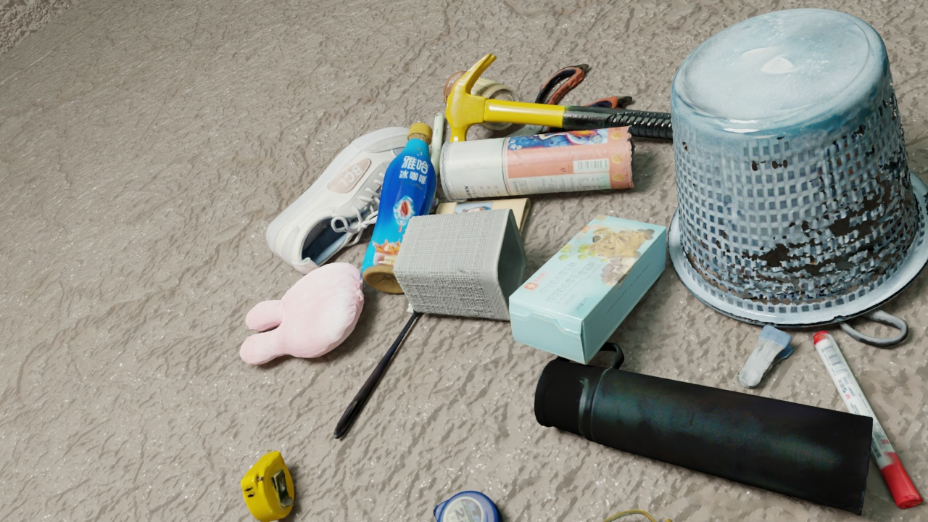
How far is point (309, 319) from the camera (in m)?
0.736
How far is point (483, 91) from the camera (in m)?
0.863
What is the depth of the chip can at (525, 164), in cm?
76.1
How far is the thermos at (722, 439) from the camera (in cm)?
52.6
